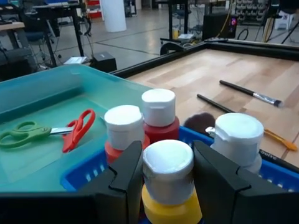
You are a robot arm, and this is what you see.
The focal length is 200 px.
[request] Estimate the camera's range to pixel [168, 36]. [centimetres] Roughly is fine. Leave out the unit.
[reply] 481
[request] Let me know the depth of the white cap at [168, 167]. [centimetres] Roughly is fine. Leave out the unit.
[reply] 9
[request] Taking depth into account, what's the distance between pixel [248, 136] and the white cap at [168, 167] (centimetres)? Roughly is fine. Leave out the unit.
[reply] 5
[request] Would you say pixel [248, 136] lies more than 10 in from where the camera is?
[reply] No.
